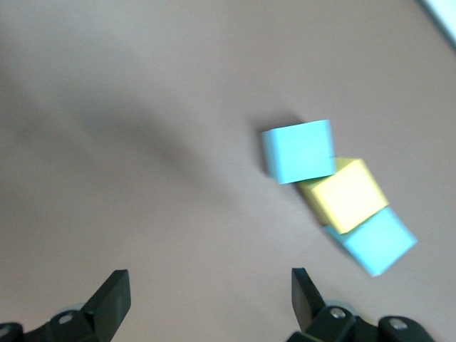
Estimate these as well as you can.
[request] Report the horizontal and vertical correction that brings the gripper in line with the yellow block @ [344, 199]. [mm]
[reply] right: 140, then up: 13
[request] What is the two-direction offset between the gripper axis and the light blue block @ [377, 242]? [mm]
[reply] right: 183, then down: 39
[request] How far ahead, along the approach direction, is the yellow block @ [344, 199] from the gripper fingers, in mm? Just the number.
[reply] 143
